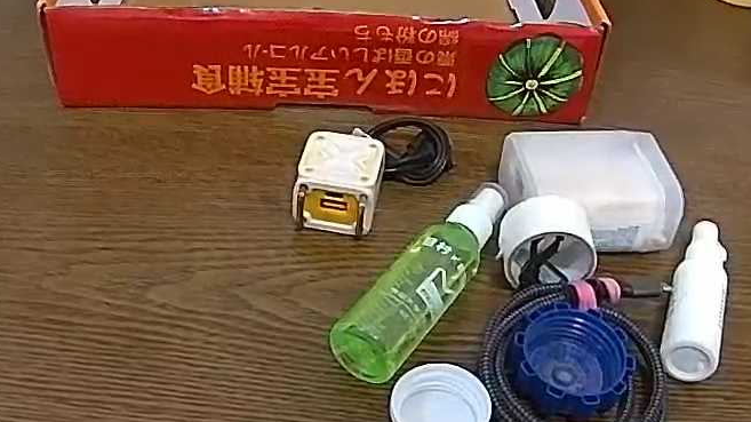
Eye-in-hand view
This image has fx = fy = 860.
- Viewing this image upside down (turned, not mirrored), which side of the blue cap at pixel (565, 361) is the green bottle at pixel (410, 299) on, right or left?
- right
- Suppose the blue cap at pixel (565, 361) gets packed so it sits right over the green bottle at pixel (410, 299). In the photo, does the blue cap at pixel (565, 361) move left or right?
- left
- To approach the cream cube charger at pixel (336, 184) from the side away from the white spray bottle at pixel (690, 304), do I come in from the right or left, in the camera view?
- left
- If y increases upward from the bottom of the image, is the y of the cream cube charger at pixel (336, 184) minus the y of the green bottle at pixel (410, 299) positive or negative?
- positive
